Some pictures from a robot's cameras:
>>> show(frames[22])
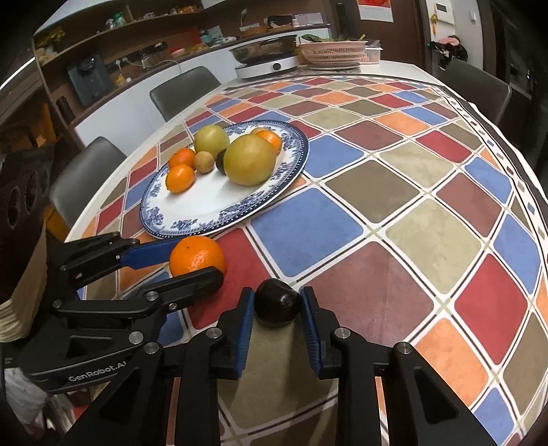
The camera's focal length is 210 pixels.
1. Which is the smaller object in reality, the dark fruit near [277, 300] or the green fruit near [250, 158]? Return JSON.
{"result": "dark fruit"}
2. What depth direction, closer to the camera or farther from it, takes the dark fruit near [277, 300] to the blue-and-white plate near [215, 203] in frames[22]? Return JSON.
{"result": "farther"}
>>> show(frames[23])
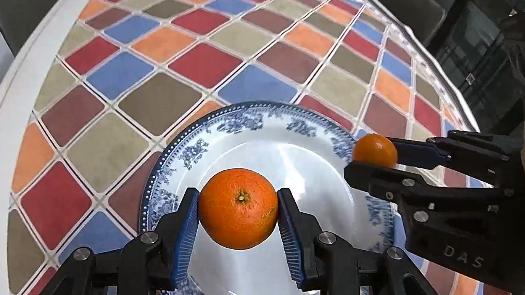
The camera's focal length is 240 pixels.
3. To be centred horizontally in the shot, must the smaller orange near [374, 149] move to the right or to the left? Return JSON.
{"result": "left"}
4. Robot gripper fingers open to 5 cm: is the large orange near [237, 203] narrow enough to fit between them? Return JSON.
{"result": true}
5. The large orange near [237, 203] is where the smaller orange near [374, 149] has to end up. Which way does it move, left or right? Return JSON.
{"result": "left"}
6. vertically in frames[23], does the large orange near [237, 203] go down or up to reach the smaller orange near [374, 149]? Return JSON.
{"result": "up"}
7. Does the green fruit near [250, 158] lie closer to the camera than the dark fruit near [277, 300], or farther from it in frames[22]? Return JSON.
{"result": "farther"}
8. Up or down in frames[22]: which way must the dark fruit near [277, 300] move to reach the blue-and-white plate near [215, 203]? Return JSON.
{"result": "up"}
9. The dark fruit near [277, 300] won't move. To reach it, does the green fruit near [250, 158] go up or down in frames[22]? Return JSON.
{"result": "down"}
